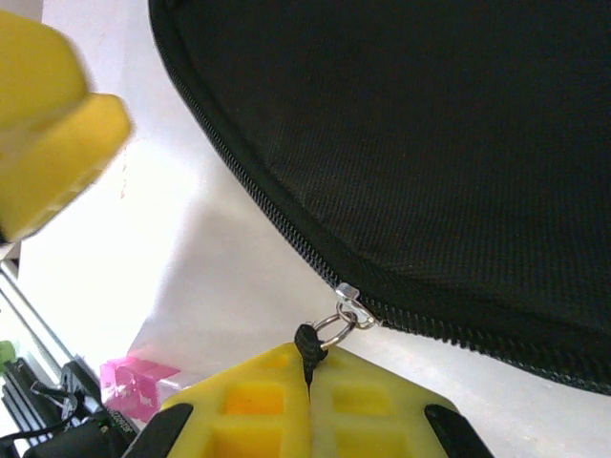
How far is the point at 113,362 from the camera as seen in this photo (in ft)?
1.028

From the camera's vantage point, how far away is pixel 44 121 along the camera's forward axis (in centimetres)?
8.2

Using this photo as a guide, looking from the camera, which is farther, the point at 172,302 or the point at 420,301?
the point at 172,302

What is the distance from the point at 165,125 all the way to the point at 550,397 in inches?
11.26

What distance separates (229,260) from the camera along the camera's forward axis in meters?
0.254

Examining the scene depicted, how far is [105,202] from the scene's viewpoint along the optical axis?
341 mm

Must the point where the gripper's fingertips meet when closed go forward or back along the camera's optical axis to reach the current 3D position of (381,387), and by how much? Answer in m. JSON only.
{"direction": "back", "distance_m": 0.024}

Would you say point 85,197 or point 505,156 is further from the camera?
point 85,197

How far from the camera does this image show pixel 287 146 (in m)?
0.174

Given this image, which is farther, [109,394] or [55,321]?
[55,321]

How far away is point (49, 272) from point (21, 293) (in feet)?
0.308

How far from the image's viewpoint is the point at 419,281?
0.124m

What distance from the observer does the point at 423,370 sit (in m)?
0.182

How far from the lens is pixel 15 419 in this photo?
433 mm

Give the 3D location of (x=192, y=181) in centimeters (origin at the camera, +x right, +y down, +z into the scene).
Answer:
(-8.0, -3.3, 27.1)

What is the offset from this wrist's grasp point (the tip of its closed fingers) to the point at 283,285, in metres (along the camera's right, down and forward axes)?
(-0.013, 0.001, 0.135)

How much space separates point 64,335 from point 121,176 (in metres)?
0.214

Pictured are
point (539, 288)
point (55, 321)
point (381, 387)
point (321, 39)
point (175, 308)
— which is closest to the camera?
point (381, 387)

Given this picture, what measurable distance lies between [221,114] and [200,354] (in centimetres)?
17.3

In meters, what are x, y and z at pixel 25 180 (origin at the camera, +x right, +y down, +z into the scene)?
(-0.099, -0.017, 0.132)

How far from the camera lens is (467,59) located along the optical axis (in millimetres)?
162

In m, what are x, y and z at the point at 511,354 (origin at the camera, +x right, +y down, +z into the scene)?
(0.060, 0.037, 0.107)

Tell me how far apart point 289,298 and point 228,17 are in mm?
183

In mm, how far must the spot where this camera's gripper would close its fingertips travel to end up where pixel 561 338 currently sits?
73

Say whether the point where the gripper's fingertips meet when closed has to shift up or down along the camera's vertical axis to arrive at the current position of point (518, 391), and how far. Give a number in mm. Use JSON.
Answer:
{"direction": "down", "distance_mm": 36}

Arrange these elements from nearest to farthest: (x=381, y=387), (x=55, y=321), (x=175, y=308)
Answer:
(x=381, y=387), (x=175, y=308), (x=55, y=321)

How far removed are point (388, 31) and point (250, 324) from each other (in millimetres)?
189
